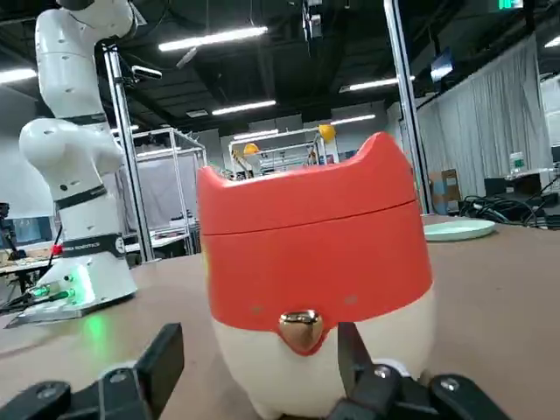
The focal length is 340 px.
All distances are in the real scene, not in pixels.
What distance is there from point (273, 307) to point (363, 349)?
9.0 cm

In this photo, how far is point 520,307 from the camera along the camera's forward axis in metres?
0.375

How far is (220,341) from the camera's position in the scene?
0.782 feet

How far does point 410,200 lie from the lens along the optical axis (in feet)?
0.724

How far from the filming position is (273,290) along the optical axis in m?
0.200

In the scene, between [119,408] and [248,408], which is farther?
[248,408]

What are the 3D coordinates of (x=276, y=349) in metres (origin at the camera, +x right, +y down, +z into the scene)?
(-0.003, 0.083, 0.202)

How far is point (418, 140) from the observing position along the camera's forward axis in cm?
133.6

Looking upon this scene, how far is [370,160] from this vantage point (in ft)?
0.657

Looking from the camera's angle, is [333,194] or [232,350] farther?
[232,350]

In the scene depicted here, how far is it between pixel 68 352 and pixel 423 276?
0.488m

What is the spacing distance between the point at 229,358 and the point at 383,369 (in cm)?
15.7

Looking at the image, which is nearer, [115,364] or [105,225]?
[115,364]

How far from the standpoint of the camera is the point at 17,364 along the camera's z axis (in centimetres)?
45.6

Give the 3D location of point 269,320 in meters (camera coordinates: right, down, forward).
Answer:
(-0.007, 0.065, 0.202)

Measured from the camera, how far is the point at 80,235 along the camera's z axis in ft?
2.253

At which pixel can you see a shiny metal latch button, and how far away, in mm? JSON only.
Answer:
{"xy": [301, 329], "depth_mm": 191}

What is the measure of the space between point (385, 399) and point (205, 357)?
0.332m
